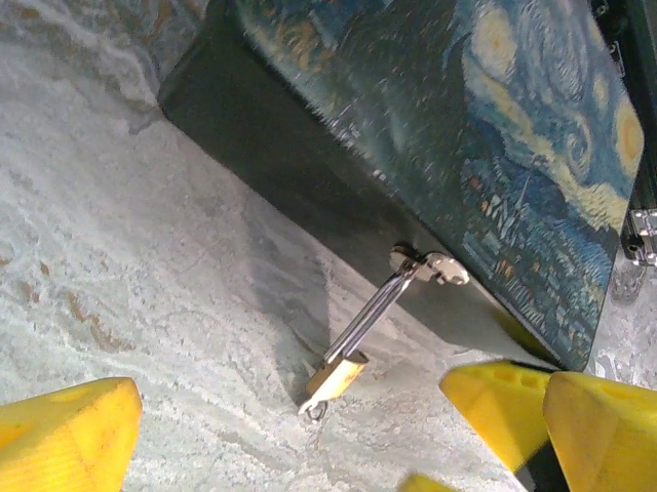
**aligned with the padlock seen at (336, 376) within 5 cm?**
No.

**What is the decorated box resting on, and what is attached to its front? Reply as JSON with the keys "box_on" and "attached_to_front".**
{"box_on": "grey marbled surface", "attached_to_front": "metal latch with a padlock"}

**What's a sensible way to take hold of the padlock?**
Grip its brass-coloured body gently, without yanking the latch.

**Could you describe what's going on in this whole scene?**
A dark box with a swirling, Starry Night-style painting on its lid sits on a grey, marble-patterned surface. A brass-coloured padlock with a long shackle hangs from the metal latch on its side. Yellow gripper fingers show along the bottom of the view, and part of another dark object with metal fittings is at the right edge.

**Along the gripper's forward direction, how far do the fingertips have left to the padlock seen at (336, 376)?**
8.8 cm.

